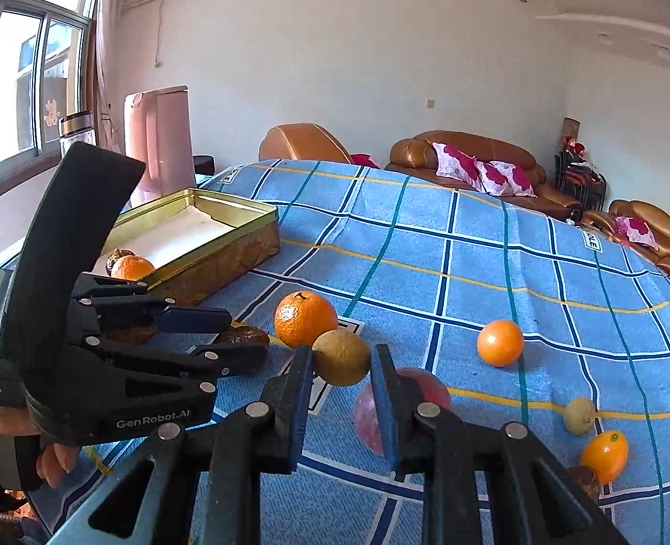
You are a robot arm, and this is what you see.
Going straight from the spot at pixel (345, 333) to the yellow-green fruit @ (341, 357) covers 12 millimetres.
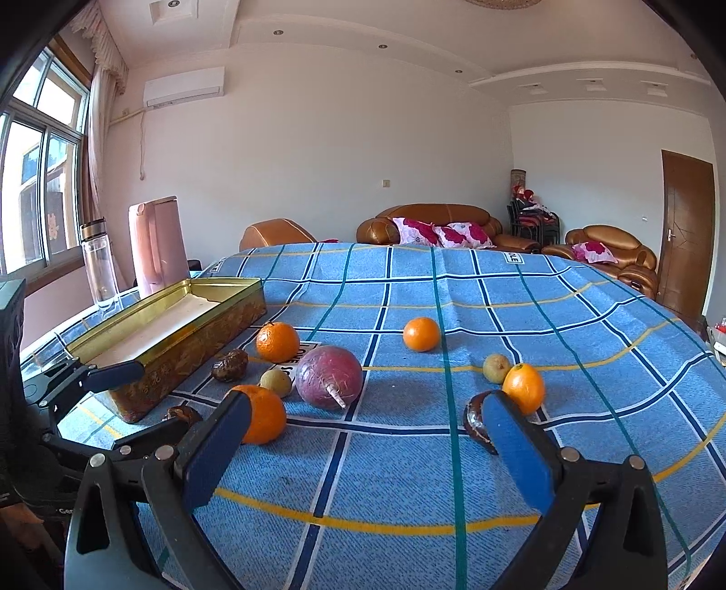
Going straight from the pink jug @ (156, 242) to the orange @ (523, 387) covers 632 millimetres.
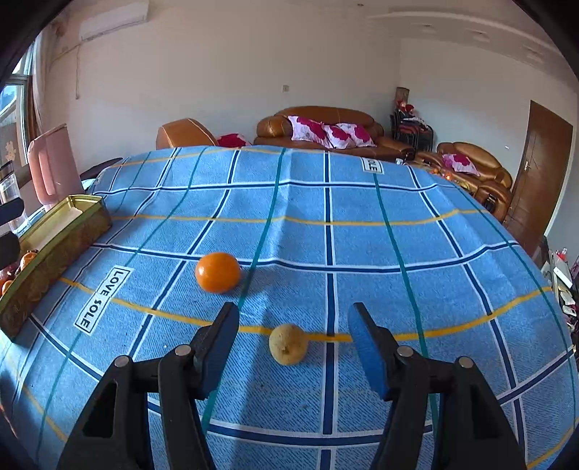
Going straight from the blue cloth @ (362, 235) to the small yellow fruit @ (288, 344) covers 169 millimetres.
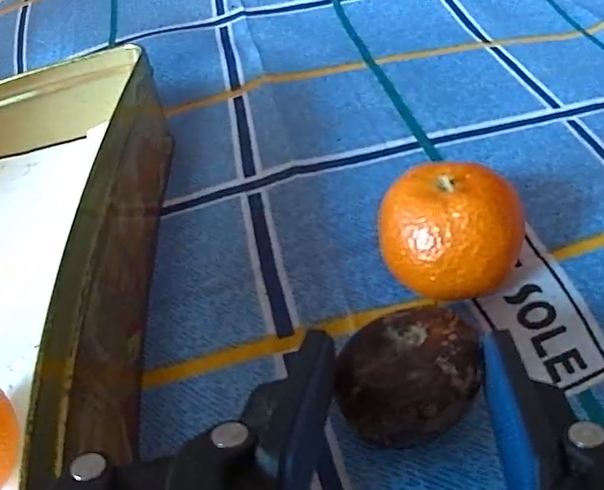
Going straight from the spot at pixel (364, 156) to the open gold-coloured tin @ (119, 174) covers 103 millimetres.
